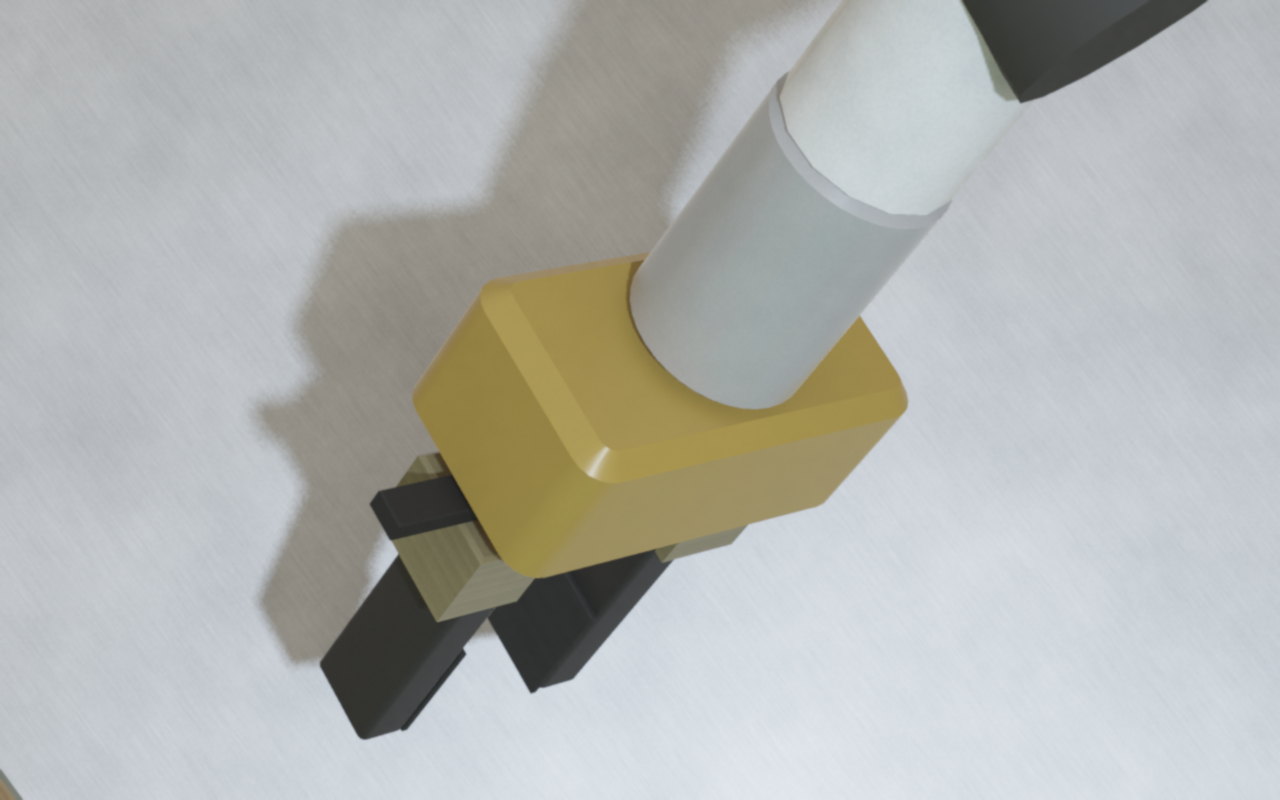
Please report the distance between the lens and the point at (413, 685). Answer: 0.677 metres
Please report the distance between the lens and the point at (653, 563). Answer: 0.692 metres
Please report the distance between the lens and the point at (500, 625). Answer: 0.732 metres
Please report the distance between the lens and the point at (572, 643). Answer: 0.711 metres
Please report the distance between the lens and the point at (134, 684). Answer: 0.821 metres
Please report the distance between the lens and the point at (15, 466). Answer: 0.828 metres
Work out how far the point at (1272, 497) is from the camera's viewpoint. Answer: 0.847 metres
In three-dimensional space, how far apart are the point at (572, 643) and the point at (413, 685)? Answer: 0.050 metres
